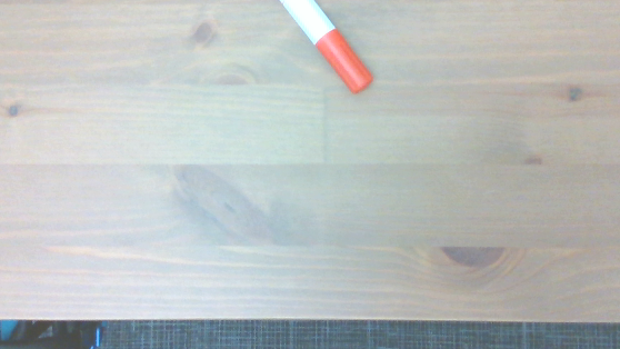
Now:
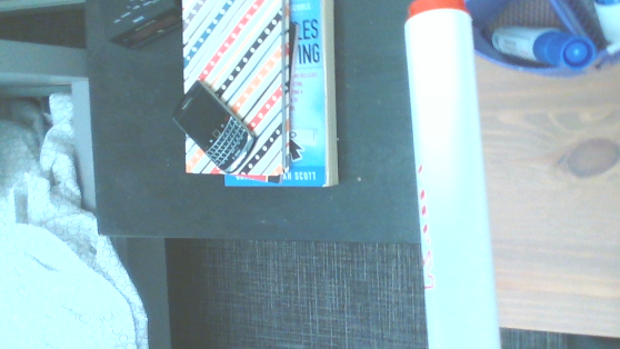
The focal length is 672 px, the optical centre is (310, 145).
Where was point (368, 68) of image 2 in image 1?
out of view
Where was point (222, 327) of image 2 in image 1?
out of view
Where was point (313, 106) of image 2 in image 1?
out of view
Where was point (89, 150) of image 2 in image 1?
out of view
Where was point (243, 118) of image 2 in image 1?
out of view
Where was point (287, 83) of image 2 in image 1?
out of view
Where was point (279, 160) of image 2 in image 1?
out of view
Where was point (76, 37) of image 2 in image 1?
out of view
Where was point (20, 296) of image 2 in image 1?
out of view
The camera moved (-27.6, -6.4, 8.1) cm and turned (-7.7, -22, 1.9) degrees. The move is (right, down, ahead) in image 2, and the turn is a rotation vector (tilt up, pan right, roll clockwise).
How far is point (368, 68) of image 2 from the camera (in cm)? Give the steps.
Match in image 1: out of view, so can't triangulate
Depth ≈ 74.7 cm
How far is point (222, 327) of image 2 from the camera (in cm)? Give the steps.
Match in image 1: out of view, so can't triangulate
Depth ≈ 143.4 cm
